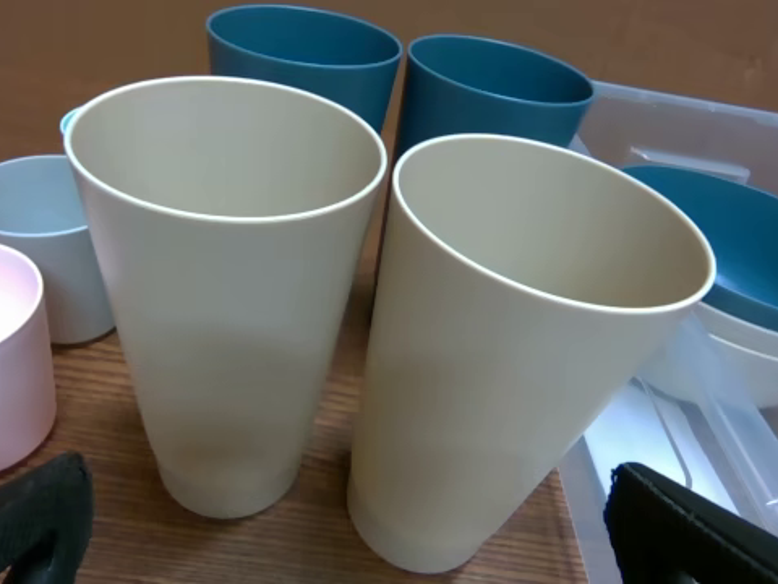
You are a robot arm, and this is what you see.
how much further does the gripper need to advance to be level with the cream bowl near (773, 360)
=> About 15.0 cm.
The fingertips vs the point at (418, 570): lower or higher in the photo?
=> The fingertips are higher in the photo.
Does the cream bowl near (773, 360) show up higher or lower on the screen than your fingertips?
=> The cream bowl near (773, 360) is higher in the camera image.
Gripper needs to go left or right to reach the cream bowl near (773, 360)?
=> The cream bowl near (773, 360)? right.
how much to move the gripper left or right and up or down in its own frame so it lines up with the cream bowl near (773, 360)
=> Go 21.2 cm right and 7.4 cm down.
